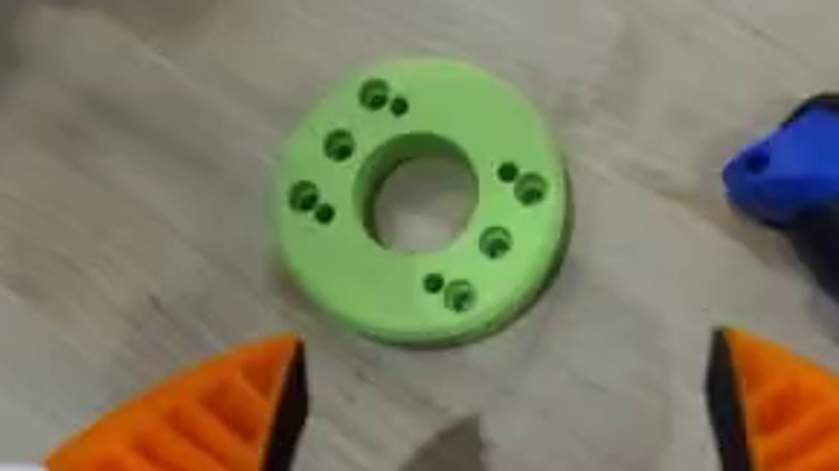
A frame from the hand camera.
- Width across the green disc seen at (425, 109), please.
[A] 68 cm
[B] 34 cm
[C] 17 cm
[D] 9 cm
- D
- What's the z-distance of the green disc seen at (425, 109) from the camera?
[A] 17 cm
[B] 32 cm
- B
